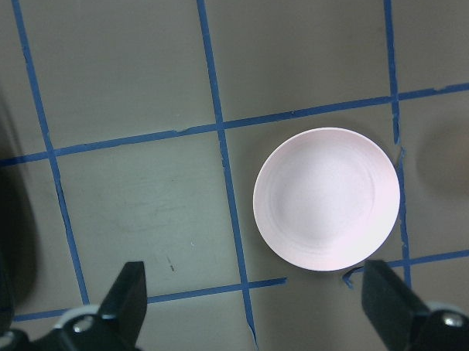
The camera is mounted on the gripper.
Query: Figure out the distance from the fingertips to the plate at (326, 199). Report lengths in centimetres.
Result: 37
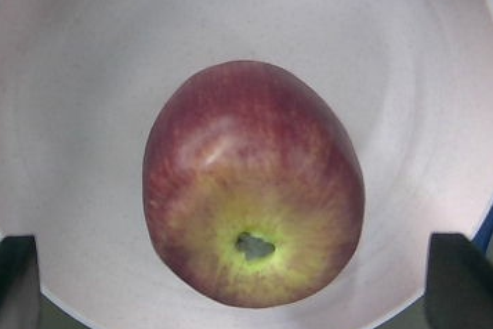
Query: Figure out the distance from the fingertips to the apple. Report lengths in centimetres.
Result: 3
